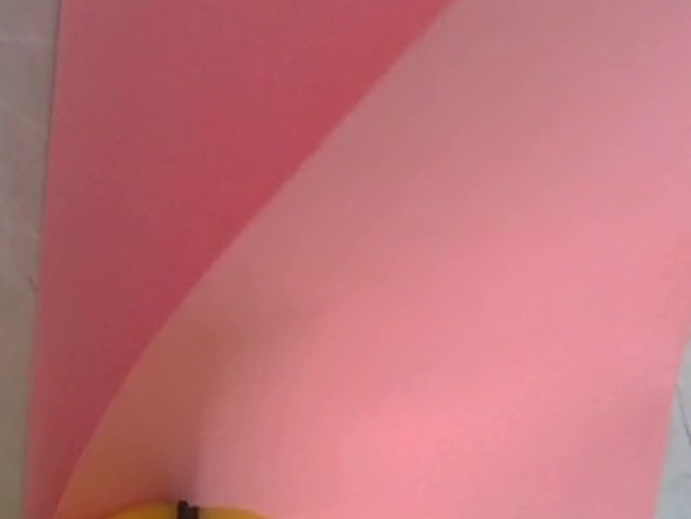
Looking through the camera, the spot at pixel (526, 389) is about 12.2 cm away.
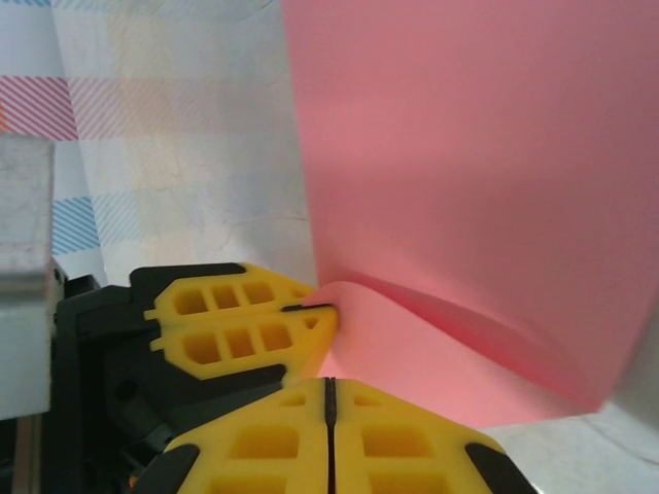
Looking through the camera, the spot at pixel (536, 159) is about 8.6 cm away.
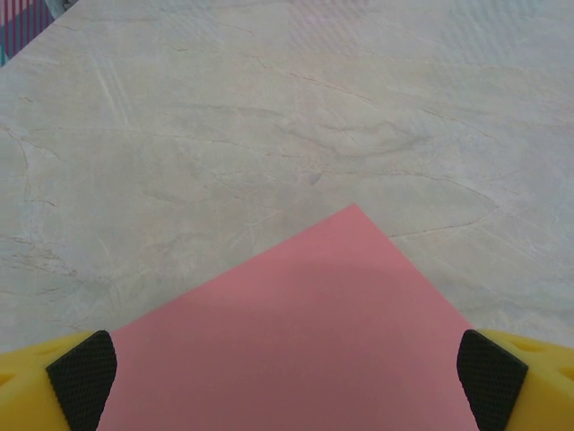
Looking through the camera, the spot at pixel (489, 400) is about 8.1 cm away.
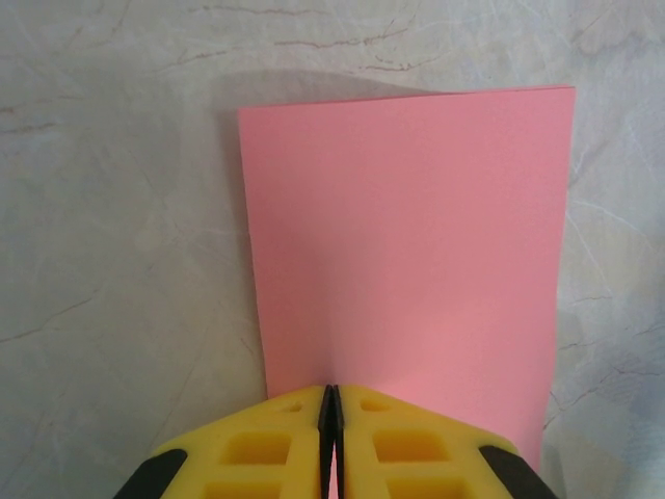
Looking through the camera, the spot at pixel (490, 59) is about 9.5 cm away.
